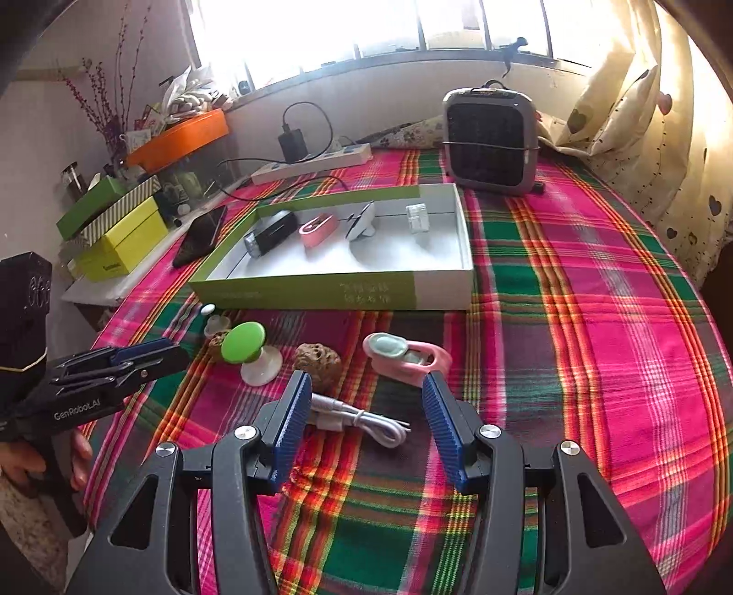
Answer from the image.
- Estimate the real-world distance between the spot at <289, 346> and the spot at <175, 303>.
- About 19cm.
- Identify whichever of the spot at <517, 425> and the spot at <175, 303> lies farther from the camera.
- The spot at <175, 303>.
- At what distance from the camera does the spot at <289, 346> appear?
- About 20cm.
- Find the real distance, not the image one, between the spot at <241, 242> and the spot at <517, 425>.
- About 31cm.
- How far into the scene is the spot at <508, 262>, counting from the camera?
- About 21cm.
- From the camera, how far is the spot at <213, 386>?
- About 18cm.
